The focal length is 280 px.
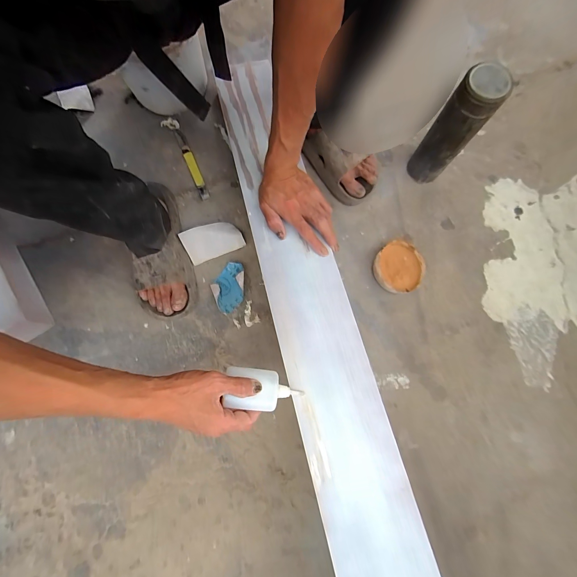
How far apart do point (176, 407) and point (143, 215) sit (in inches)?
11.33

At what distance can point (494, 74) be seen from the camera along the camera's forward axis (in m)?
0.407

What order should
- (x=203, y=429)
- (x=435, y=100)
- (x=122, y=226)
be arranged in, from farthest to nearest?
1. (x=435, y=100)
2. (x=122, y=226)
3. (x=203, y=429)

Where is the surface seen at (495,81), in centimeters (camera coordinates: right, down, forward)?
(29.7, -29.8, 40.8)

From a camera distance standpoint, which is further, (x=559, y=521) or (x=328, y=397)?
(x=559, y=521)

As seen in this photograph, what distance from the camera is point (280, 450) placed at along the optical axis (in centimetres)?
51.2

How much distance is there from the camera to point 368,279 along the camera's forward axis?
1.880 ft

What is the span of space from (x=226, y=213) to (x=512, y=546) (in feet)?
2.569

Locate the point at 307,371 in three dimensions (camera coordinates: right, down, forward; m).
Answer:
(0.028, 0.117, 0.402)

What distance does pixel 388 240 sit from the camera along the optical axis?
57.8 cm

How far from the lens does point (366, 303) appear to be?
1.854 feet

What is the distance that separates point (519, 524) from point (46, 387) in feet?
2.353

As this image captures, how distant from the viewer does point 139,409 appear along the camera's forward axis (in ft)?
0.960

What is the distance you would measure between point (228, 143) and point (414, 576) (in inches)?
29.79

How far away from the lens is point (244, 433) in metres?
0.516

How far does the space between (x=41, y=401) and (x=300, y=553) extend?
19.01 inches

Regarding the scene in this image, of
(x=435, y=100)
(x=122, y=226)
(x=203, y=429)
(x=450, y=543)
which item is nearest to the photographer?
(x=203, y=429)

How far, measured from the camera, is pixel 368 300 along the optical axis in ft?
1.857

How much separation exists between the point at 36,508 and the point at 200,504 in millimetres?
292

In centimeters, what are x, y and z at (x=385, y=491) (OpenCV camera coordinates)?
(12.1, 25.4, 35.5)

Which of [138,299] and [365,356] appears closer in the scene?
[365,356]

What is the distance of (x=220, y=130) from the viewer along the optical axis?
613 millimetres
